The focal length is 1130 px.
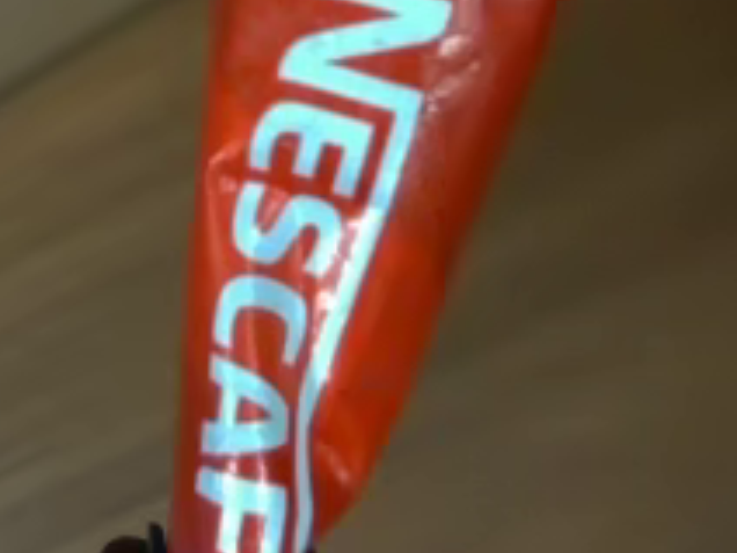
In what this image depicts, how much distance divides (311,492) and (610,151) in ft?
0.72

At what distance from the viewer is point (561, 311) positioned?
0.27m

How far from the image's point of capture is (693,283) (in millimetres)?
270

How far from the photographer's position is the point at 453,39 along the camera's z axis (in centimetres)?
6.9

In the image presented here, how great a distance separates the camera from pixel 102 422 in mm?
263

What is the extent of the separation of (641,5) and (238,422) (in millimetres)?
246

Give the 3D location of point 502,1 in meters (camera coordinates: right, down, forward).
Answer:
(0.008, -0.016, 0.068)

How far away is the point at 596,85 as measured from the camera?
0.940 feet

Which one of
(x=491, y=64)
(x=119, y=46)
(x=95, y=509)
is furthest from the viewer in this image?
(x=119, y=46)

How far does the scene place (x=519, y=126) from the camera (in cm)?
28.4

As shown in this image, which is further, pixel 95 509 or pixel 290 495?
pixel 95 509

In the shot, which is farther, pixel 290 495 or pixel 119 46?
pixel 119 46

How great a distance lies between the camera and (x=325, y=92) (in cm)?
7.0

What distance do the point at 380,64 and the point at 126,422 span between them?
0.21 meters

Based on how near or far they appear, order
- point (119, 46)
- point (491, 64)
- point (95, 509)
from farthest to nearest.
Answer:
point (119, 46) → point (95, 509) → point (491, 64)

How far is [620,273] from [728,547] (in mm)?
62

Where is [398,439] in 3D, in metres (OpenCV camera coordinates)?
(0.006, 0.036, 0.260)

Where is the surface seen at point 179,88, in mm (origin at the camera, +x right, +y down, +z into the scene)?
(-50, -49, 290)

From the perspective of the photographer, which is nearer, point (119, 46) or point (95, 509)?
point (95, 509)

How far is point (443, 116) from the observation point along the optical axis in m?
0.07

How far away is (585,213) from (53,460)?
0.14 m

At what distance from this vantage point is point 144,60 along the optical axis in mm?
294

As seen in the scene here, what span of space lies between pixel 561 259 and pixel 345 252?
0.21 metres
